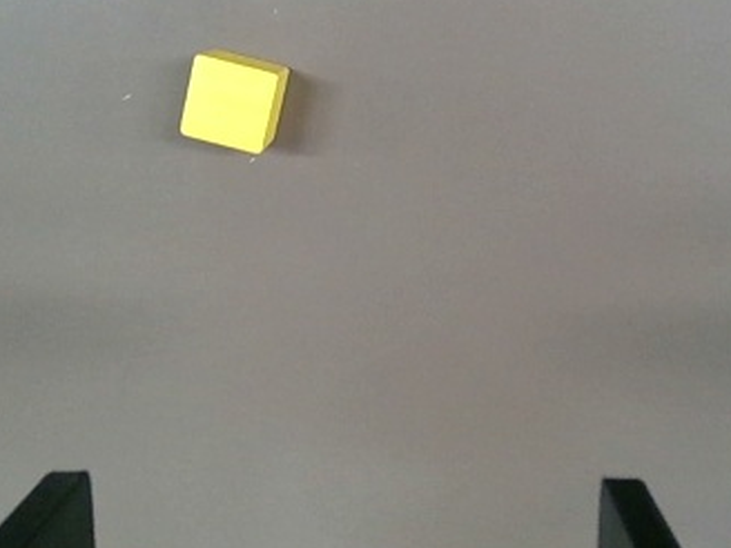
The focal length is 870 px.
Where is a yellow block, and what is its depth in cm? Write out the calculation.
Location: (235, 92)
Edges: (189, 89), (279, 112)
Size in the image = √((279 − 189)² + (112 − 89)²) = 93 px
Physical size ≈ 5.4 cm
Depth = focal length × physical size / size in the image = 870 × 5.4 / 93 = 50.5 cm
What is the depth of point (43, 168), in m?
0.568
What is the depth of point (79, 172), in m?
0.568
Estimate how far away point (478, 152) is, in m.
0.556
